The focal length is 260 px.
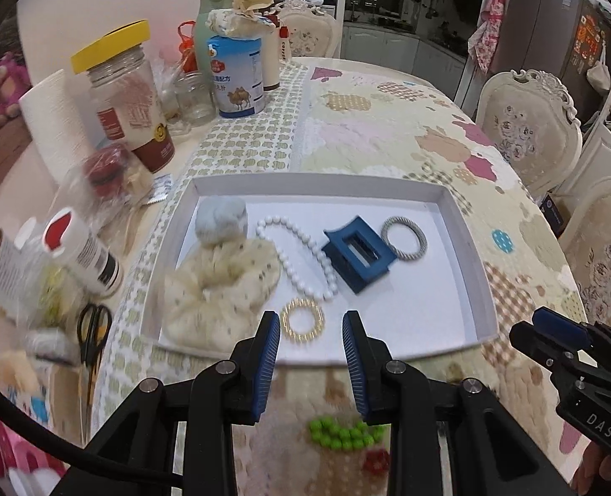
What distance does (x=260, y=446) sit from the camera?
168mm

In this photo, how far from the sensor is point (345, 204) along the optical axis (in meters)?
0.317

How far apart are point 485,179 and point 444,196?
0.531 feet

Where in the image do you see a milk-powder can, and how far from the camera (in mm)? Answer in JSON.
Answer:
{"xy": [237, 77], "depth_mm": 386}

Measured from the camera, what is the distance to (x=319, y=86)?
0.561 meters

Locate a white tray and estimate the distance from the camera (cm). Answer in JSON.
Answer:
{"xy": [475, 264], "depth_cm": 24.3}

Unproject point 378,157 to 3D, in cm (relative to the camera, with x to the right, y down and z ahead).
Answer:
(11.6, -14.5, 38.4)

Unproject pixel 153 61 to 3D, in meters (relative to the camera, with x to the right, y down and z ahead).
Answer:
(-0.350, -0.427, 0.396)

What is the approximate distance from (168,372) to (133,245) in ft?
0.583

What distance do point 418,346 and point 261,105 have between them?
0.499m

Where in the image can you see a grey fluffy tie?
(221, 221)

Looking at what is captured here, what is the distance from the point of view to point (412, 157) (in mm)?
389

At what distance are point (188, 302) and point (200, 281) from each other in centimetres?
3.4

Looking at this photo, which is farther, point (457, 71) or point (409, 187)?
point (457, 71)

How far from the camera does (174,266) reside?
0.261 metres

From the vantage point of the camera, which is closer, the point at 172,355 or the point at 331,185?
the point at 172,355

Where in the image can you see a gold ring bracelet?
(302, 319)

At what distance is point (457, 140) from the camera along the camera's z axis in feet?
1.459

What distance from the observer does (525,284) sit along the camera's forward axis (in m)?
0.255

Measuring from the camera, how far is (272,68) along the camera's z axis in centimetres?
49.4

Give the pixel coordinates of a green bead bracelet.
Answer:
(346,432)

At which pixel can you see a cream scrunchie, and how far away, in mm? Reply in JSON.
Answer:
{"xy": [224, 289], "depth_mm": 216}

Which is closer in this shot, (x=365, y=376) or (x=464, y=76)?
(x=365, y=376)
